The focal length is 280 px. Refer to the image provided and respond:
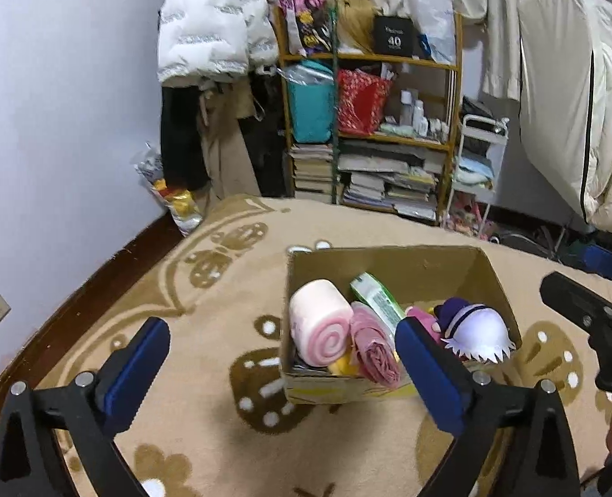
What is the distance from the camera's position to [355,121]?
98.6cm

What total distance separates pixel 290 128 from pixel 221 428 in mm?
1073

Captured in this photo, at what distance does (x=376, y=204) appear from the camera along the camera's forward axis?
1.182 metres

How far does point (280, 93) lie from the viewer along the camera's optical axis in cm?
108.6

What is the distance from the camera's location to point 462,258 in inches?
12.42

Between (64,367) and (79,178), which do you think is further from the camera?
(79,178)

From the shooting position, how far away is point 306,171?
3.773 feet

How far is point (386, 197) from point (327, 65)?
613mm

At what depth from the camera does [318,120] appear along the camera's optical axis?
0.985 metres

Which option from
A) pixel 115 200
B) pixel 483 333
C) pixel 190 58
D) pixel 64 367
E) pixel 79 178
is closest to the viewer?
pixel 483 333

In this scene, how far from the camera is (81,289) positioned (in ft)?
2.878

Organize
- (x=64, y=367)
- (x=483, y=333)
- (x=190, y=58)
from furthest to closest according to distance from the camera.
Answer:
1. (x=190, y=58)
2. (x=64, y=367)
3. (x=483, y=333)

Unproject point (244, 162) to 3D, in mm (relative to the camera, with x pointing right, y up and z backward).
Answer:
(-258, 367, -1115)

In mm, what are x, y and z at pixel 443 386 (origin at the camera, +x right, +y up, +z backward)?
(44, -43, -71)

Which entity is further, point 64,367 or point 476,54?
point 476,54

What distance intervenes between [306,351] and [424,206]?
1080mm

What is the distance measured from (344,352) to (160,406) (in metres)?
0.231

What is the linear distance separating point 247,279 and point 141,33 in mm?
1219

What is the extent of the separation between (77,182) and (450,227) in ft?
5.170

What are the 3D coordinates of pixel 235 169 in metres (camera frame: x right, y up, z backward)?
(-0.303, 0.344, -1.131)

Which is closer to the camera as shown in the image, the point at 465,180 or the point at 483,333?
the point at 483,333

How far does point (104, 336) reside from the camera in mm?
341

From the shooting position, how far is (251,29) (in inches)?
27.62
